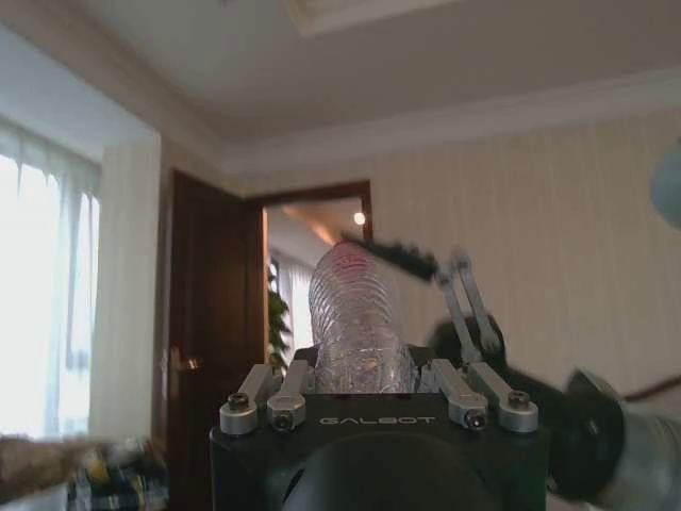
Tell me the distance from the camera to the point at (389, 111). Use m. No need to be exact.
Approximately 2.7 m

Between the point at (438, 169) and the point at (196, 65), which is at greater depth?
The point at (438, 169)

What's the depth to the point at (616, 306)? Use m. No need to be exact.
Approximately 2.3 m

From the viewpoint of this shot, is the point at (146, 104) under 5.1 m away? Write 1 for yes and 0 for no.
1

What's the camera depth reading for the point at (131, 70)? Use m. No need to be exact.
Approximately 2.2 m

